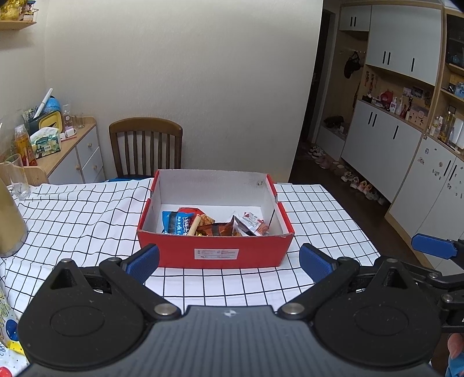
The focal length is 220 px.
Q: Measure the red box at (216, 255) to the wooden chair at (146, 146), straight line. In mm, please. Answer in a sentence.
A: The red box at (216, 255) and the wooden chair at (146, 146) are 1009 millimeters apart.
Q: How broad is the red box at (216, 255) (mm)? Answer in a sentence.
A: The width of the red box at (216, 255) is 281 millimeters.
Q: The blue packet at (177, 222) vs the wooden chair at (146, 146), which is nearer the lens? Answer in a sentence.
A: In the depth comparison of the blue packet at (177, 222) and the wooden chair at (146, 146), the closer one is the blue packet.
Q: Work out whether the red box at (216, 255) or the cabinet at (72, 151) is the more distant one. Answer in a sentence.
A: Of the red box at (216, 255) and the cabinet at (72, 151), the more distant from the viewpoint is the cabinet.
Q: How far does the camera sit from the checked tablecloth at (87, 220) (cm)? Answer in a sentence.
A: The checked tablecloth at (87, 220) has a depth from the camera of 47.5 centimeters.
